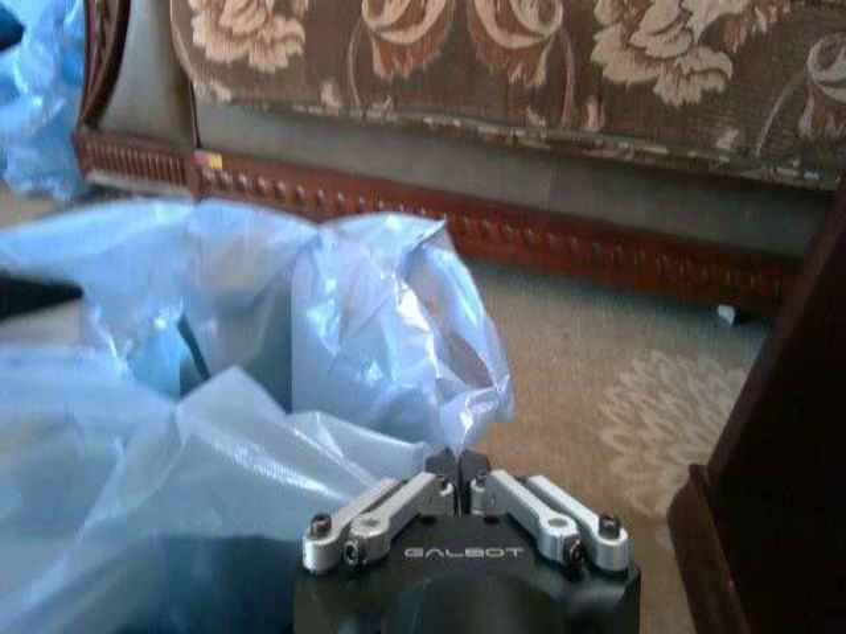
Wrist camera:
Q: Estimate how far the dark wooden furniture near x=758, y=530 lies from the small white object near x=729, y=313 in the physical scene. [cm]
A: 53.3cm
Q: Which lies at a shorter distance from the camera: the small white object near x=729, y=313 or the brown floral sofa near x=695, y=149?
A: the brown floral sofa
